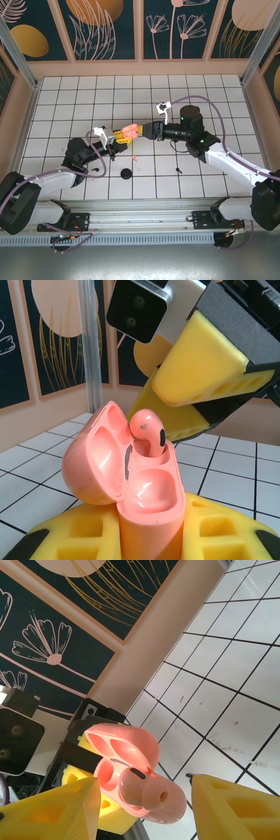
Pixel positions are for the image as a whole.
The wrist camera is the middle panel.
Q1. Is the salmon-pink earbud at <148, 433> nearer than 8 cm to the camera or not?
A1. no

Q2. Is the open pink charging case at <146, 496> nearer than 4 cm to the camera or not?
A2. no

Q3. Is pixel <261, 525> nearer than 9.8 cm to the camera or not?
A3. yes

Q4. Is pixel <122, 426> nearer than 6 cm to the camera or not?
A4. no

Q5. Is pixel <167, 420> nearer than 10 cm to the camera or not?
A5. no

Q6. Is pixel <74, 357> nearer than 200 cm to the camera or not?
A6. yes

